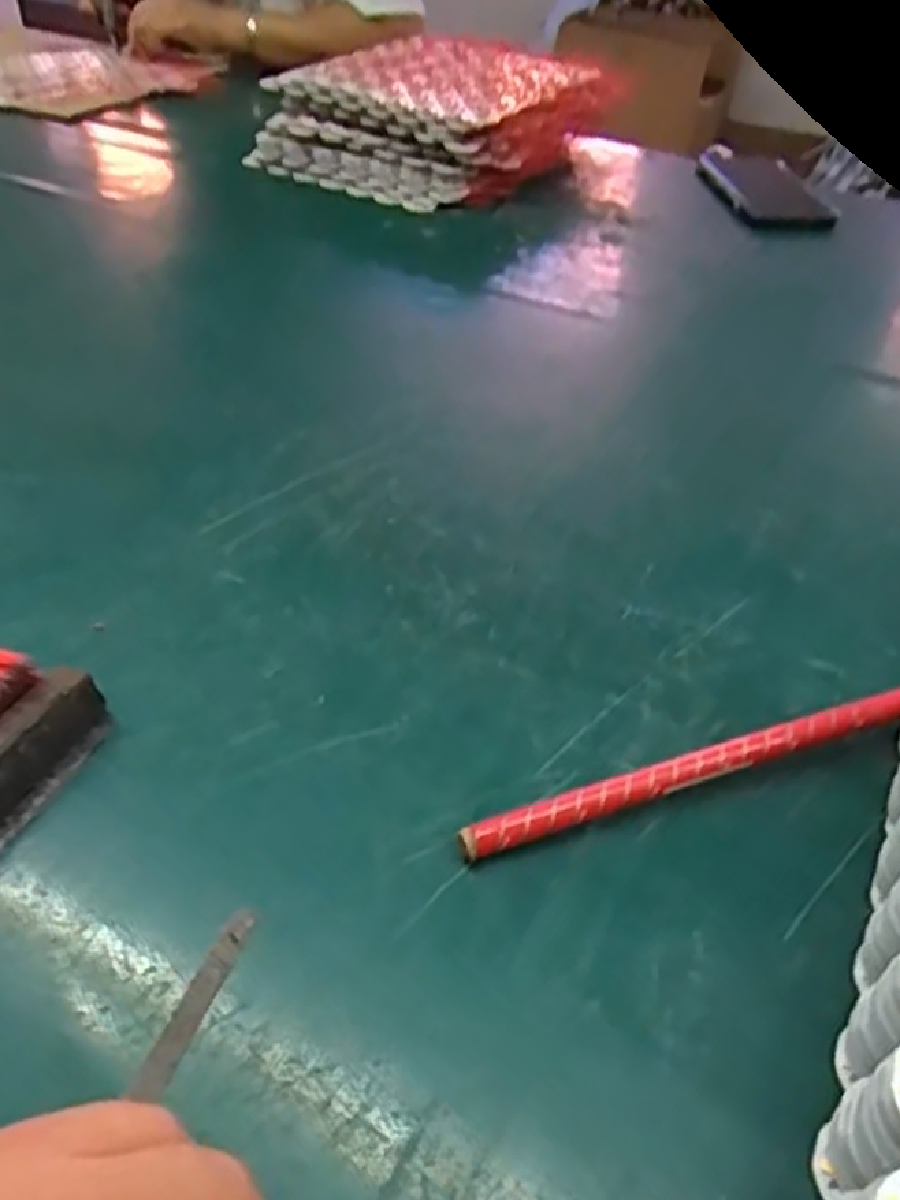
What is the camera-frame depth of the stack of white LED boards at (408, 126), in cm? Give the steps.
Opposite edges: (260, 84), (566, 150)
True size parallel to the image plane ≈ 28.8 cm
Apparent size = √((566 - 260)² + (150 - 84)²) = 313 px
Focal length ≈ 930 px
Distance = focal length · true size / apparent size = 930 · 28.8 / 313 = 85.6 cm
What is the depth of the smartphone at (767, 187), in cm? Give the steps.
Opposite edges: (698, 157), (838, 218)
True size parallel to the image plane ≈ 13.8 cm
Apparent size = √((838 - 698)² + (218 - 157)²) = 153 px
Distance = focal length · true size / apparent size = 930 · 13.8 / 153 = 83.9 cm
